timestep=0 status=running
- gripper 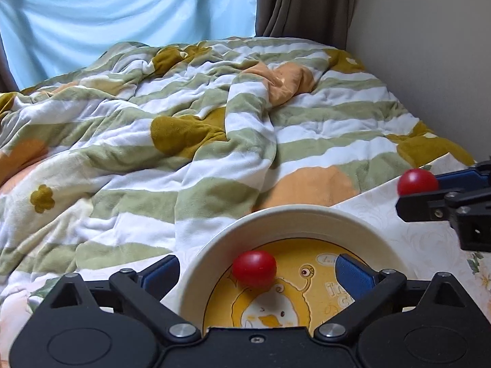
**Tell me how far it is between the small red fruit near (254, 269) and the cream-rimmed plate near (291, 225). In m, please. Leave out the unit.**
0.052

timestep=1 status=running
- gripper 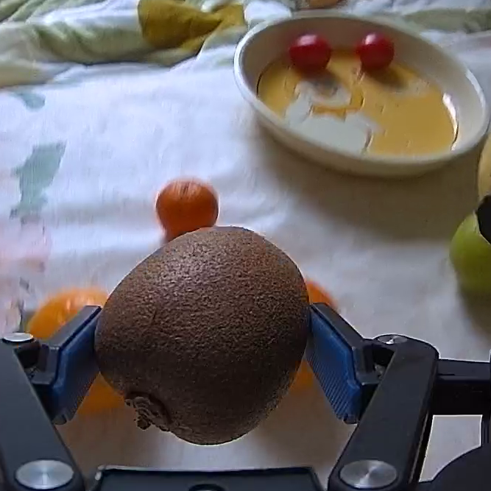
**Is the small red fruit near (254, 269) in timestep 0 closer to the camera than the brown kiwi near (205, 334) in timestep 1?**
nope

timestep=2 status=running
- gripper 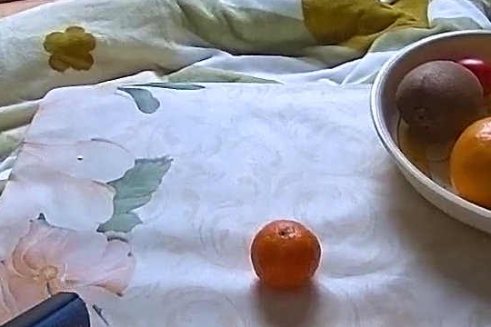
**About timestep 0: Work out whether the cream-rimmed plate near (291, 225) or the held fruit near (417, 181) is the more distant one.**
cream-rimmed plate

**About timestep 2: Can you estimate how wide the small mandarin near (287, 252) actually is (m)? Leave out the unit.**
0.036

